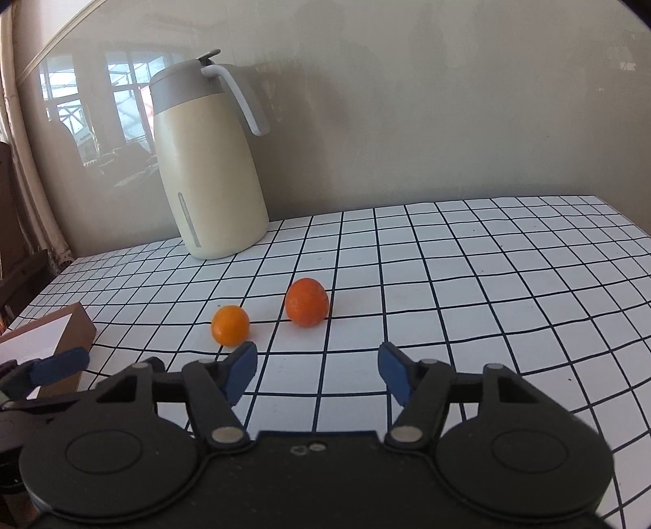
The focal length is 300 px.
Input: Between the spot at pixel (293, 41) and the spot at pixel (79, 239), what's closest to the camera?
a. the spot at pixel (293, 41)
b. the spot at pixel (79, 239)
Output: a
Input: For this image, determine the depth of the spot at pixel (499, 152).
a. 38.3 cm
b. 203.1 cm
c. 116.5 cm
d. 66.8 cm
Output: a
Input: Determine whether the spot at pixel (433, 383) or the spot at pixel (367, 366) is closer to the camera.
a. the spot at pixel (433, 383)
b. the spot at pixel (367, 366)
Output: a
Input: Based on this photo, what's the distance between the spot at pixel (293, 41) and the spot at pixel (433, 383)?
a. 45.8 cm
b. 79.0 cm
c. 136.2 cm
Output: a
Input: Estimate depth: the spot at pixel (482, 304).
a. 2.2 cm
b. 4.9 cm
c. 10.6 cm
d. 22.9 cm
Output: d
